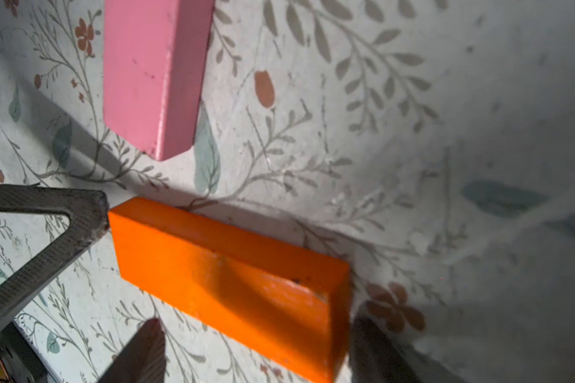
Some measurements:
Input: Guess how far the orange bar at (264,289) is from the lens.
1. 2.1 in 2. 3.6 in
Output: 2
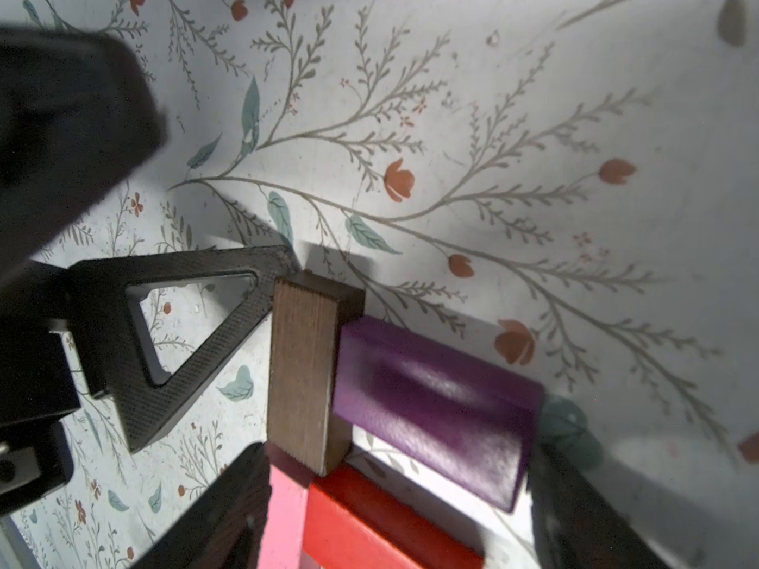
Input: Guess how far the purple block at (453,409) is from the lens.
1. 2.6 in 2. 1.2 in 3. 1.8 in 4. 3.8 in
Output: 4
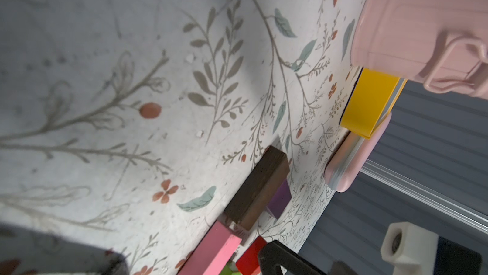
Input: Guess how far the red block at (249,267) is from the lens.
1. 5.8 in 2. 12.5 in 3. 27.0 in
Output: 1
